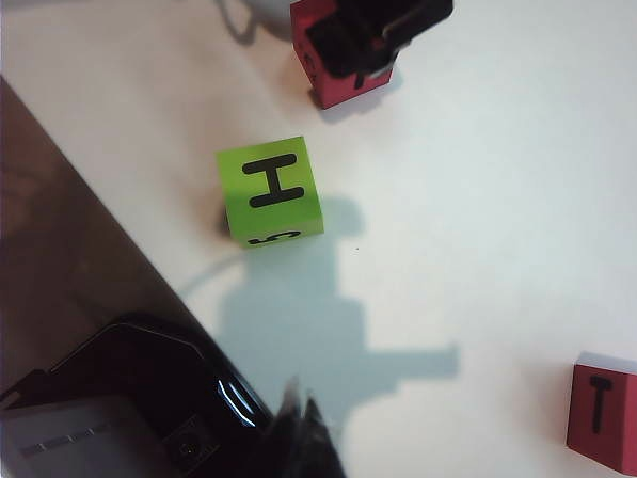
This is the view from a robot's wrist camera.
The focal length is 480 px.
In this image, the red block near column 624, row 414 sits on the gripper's right.
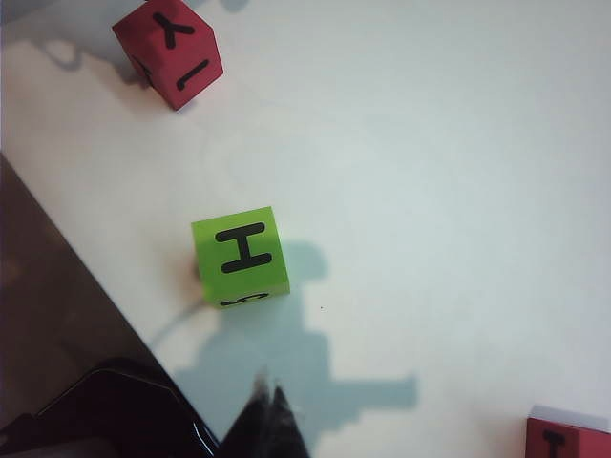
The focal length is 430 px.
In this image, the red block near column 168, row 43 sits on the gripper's left.
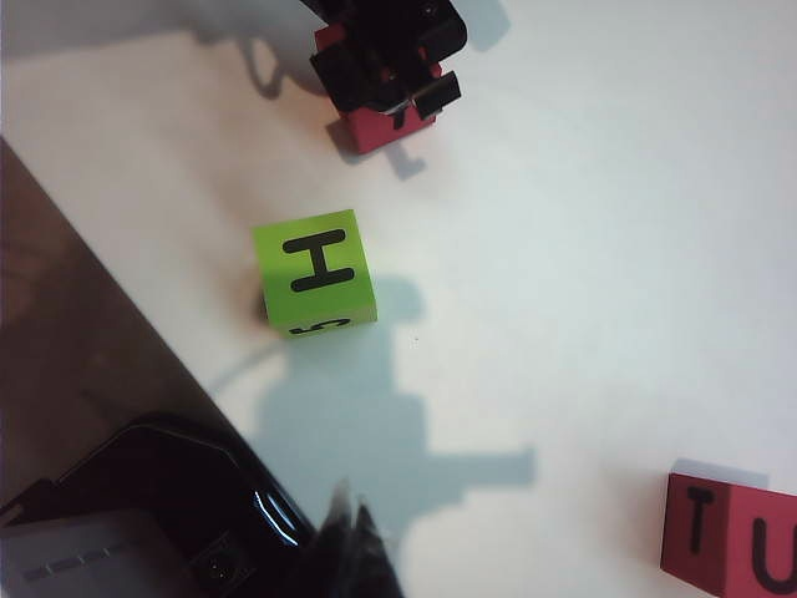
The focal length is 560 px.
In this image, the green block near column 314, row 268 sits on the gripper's left.
